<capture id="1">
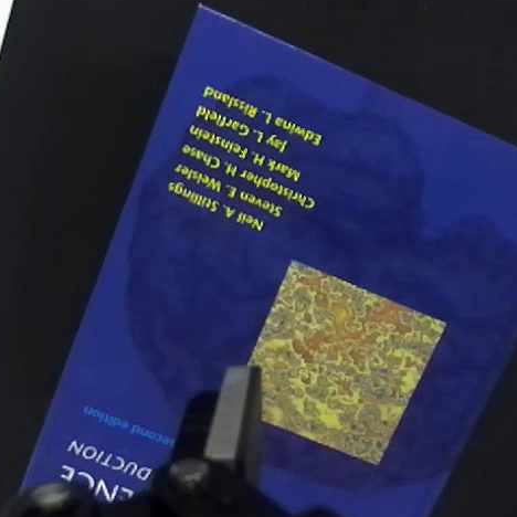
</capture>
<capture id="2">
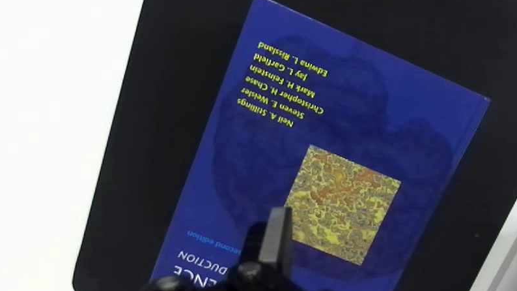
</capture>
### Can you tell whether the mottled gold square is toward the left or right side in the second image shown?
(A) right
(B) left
(A)

